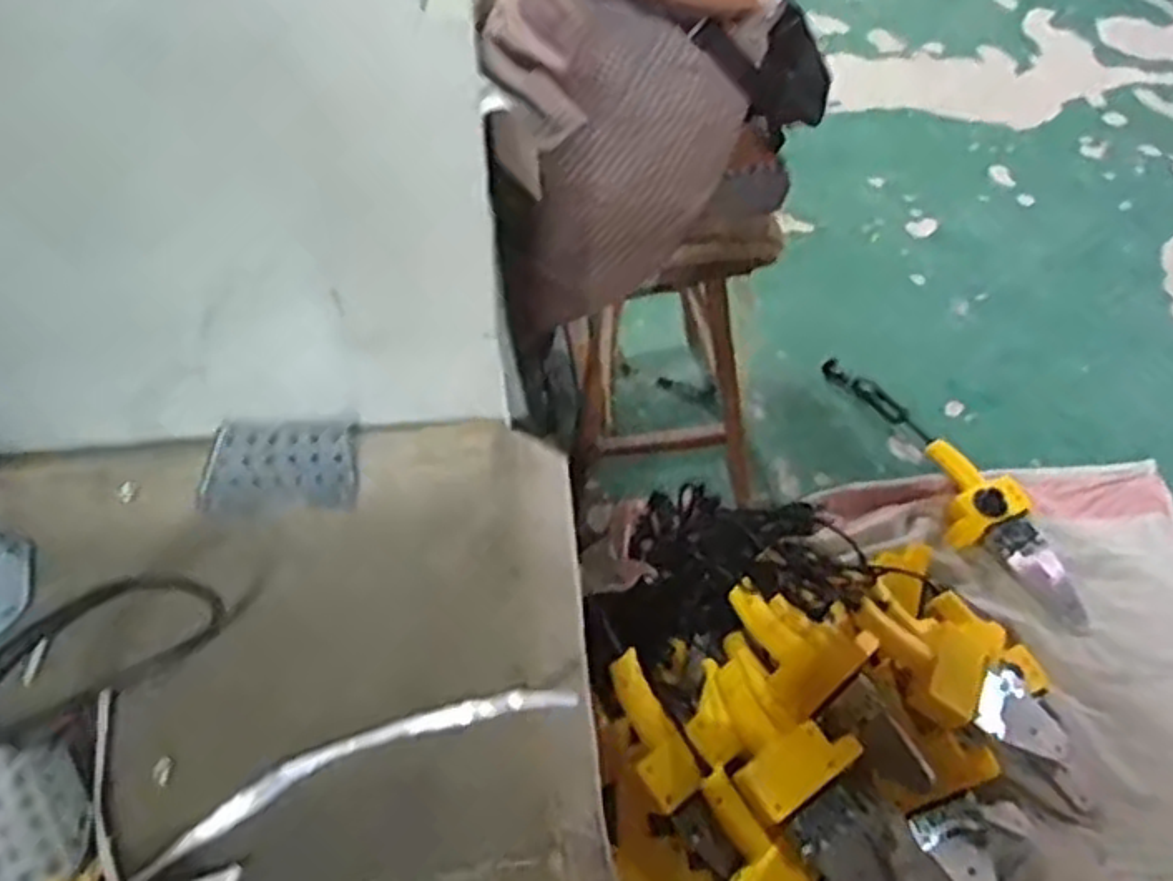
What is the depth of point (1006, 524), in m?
1.479
